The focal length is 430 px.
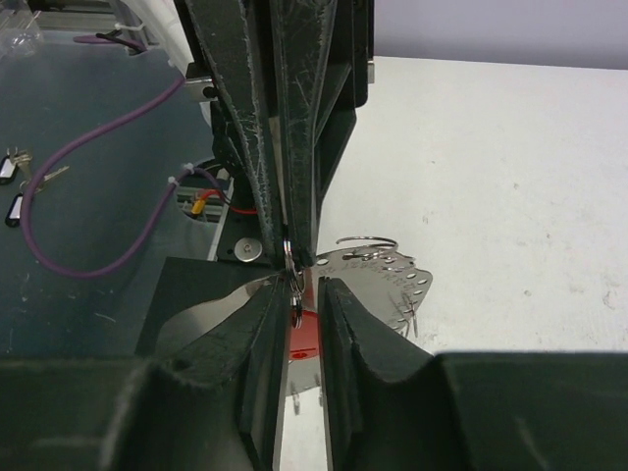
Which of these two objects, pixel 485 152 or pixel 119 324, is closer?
pixel 119 324

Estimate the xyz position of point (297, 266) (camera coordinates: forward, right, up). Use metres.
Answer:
(0.137, -0.005, -0.010)

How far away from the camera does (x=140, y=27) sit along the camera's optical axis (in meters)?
0.629

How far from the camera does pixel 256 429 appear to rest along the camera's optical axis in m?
0.069

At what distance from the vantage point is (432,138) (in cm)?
53.9

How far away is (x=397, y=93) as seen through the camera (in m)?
0.586

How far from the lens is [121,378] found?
0.033 metres

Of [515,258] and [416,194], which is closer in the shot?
[515,258]

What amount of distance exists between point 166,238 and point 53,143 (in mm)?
232

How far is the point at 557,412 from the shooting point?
1.25 inches

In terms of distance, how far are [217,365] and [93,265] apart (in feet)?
1.443

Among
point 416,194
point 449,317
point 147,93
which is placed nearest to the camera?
point 449,317

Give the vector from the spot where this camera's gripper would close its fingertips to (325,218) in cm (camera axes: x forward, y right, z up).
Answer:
(33.1, 1.6, 3.7)

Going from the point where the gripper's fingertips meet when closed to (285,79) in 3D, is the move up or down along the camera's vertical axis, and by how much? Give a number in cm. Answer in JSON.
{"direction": "up", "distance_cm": 6.3}

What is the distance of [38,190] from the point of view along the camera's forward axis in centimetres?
51.1

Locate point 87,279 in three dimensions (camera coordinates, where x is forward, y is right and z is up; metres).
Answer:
(0.447, -0.239, -0.046)

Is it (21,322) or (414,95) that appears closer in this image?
(21,322)

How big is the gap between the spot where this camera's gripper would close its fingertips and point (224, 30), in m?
0.085

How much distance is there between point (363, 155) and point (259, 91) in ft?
1.362

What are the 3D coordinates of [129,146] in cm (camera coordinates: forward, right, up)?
(54.5, -23.8, 11.4)

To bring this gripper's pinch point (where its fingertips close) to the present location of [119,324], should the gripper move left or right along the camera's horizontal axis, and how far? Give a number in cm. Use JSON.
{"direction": "left", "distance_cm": 18.9}

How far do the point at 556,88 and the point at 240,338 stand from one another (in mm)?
643

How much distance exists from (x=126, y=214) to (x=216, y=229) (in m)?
0.111

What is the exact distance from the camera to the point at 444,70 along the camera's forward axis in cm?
61.0

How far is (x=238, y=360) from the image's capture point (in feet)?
0.243

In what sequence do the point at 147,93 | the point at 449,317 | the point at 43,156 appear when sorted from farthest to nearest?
1. the point at 147,93
2. the point at 43,156
3. the point at 449,317

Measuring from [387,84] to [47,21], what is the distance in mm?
571
